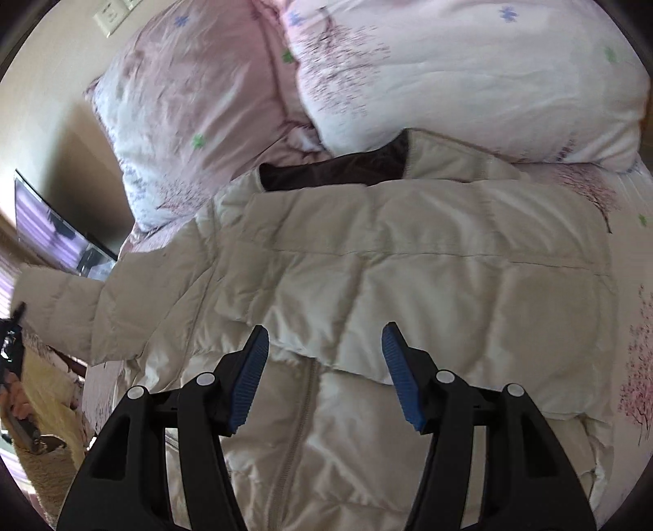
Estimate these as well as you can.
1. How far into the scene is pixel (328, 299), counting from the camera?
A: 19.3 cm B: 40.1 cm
A
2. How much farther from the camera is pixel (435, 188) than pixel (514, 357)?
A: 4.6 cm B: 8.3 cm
B
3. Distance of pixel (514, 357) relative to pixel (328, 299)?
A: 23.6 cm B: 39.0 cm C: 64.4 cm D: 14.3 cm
D
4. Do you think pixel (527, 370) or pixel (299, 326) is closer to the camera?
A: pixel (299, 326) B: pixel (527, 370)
B
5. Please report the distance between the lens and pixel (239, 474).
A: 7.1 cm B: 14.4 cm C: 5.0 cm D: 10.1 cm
B
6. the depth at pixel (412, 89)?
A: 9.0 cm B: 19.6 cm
B
